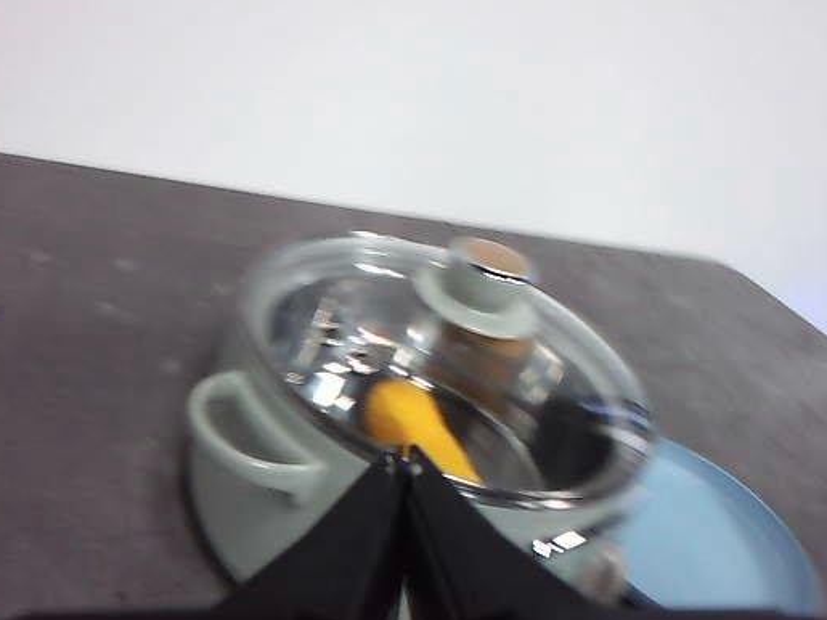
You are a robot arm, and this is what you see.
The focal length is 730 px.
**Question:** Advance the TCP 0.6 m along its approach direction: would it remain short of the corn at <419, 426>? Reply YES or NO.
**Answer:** NO.

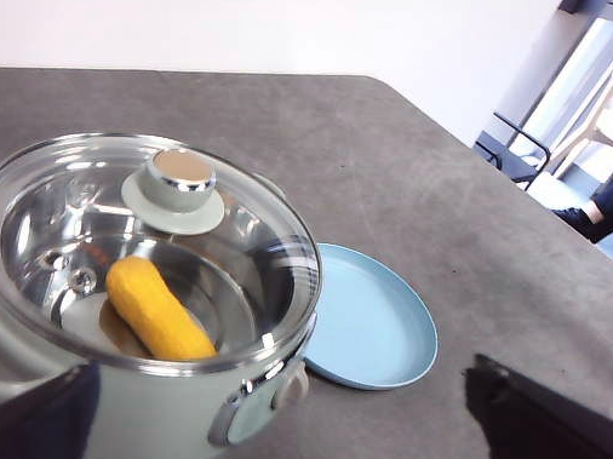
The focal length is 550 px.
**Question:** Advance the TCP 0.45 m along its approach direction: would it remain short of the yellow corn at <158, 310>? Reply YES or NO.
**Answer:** NO.

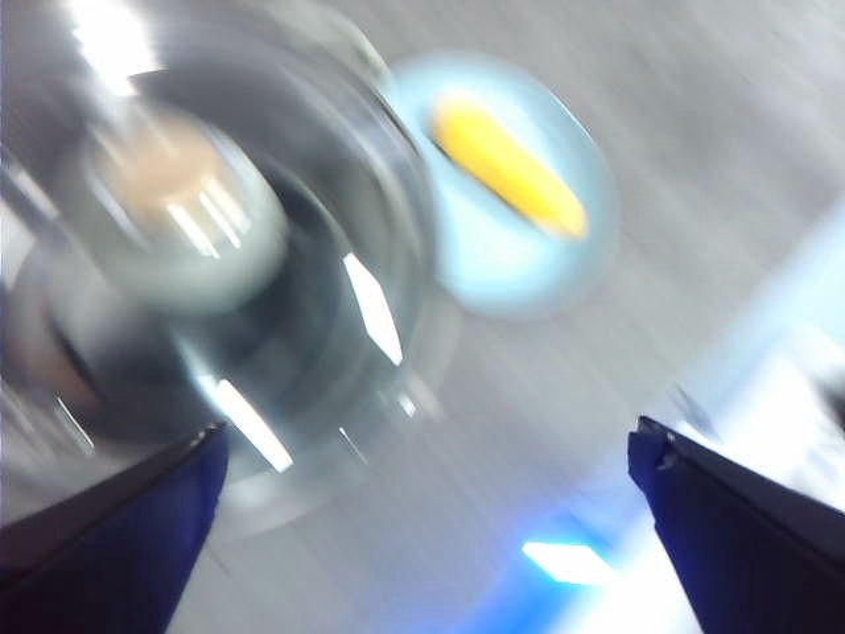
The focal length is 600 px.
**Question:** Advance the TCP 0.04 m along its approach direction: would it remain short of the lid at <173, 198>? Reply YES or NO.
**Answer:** YES.

